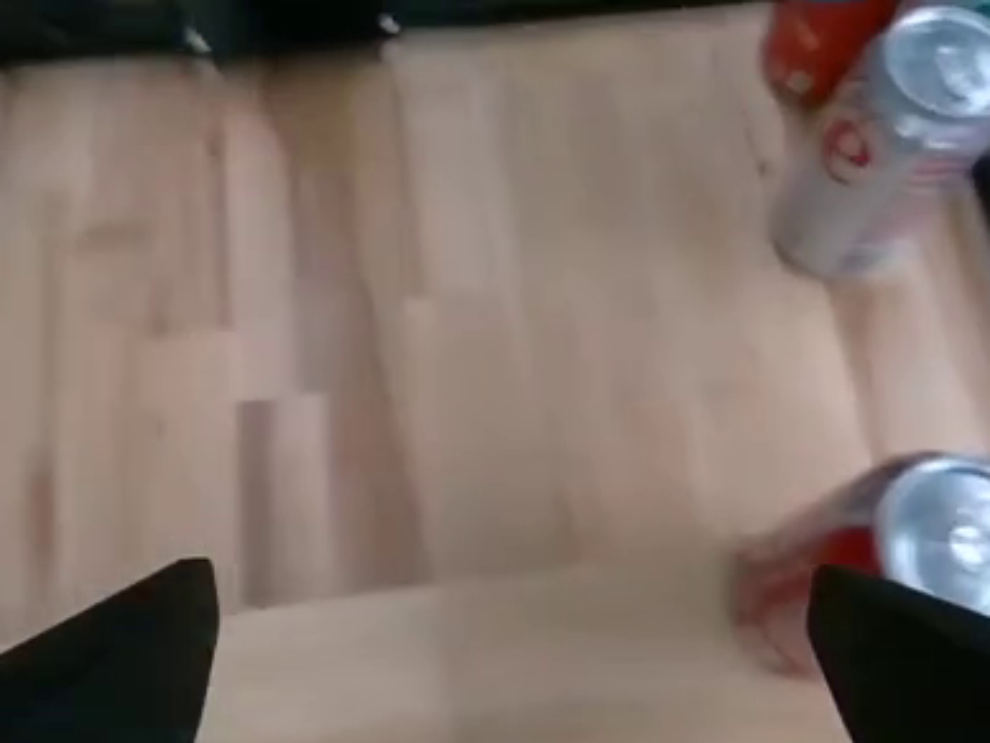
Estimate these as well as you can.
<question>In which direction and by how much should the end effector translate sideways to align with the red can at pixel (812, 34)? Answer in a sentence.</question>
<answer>The side-to-side move that centers the gripper on the red can at pixel (812, 34) is 17.5 cm to the right.</answer>
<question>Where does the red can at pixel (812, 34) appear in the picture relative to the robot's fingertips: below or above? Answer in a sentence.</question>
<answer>In the picture, the red can at pixel (812, 34) is above the robot's fingertips.</answer>
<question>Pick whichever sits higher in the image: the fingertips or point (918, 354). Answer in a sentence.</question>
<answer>Point (918, 354) is higher in the image.</answer>
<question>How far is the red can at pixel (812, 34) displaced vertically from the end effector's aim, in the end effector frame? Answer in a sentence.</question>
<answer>The up/down offset of the red can at pixel (812, 34) from the tool axis, in the gripper's own frame, is 11.0 cm up.</answer>
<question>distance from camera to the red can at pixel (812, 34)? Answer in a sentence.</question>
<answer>Judging by eye, the red can at pixel (812, 34) is 42.8 cm from the camera.</answer>
